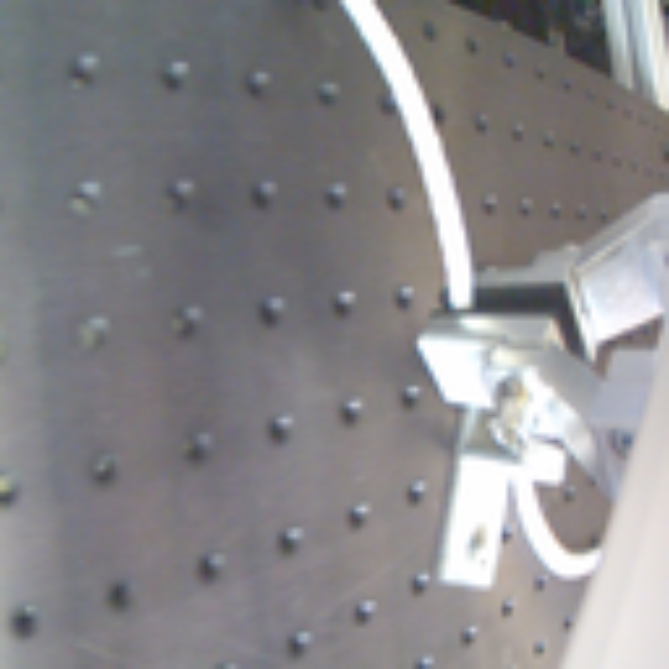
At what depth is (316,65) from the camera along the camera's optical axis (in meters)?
0.16

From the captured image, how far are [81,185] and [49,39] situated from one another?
29 mm

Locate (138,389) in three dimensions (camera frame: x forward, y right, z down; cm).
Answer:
(12.6, -4.6, 1.0)

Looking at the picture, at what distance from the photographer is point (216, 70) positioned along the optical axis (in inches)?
5.51

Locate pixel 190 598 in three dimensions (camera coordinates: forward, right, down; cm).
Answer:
(13.2, -3.6, 5.1)

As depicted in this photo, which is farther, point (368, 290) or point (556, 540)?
point (556, 540)

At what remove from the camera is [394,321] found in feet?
0.57

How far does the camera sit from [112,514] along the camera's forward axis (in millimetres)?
122

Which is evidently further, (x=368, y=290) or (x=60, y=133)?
(x=368, y=290)

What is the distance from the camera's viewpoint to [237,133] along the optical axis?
143 millimetres

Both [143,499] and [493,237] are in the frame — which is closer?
[143,499]

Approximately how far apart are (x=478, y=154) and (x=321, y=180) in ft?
0.24

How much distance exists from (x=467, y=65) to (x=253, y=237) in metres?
0.11

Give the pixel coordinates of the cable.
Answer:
[431,185]

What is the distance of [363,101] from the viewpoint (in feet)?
0.55

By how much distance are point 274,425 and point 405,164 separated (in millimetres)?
78

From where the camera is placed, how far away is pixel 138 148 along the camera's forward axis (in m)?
0.13

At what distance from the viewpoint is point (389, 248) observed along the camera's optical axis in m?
0.17
